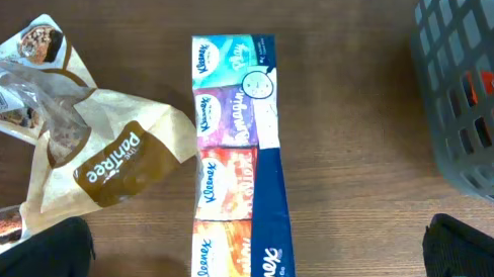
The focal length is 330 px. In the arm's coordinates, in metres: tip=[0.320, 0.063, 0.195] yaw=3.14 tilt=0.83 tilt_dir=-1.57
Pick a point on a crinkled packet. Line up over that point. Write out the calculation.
Crinkled packet: at (243, 256)
Where the gripper would land: (263, 243)
Gap right in the picture ≈ -0.014 m
Gap up in the picture ≈ -0.009 m
Picture right, in the arm's axes = (cos(yaw), sin(yaw)) = (cos(3.14), sin(3.14)) = (-1.000, 0.002)
Picture up, in the arm's axes = (-sin(yaw), cos(yaw)) = (-0.002, -1.000)
Move = gap right × picture right + gap up × picture up = -0.014 × (-1.000, 0.002) + (-0.009) × (-0.002, -1.000) = (0.014, 0.009) m
New position = tip + move = (0.320, 0.063) + (0.014, 0.009) = (0.334, 0.072) m
Length of the move = √(0.014² + 0.009²) = 0.017 m
Lined up already (within 0.02 m)? 0.017 < 0.02, so yes
